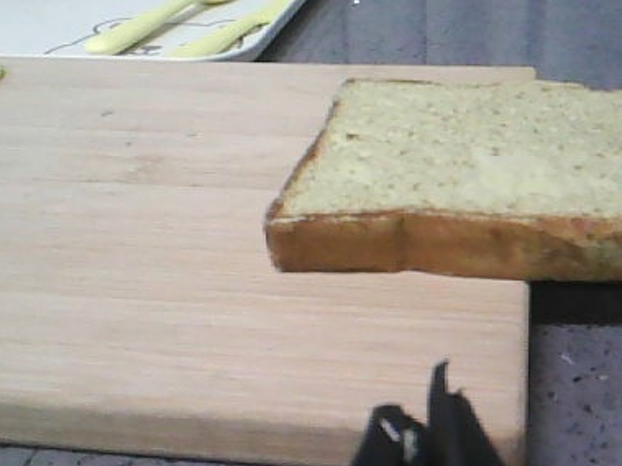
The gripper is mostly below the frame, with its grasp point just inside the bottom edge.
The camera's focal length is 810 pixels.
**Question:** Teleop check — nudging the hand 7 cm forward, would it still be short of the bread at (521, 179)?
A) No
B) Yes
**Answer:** B)

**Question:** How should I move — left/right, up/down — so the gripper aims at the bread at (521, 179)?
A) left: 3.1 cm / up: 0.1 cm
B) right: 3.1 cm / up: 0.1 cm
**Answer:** B)

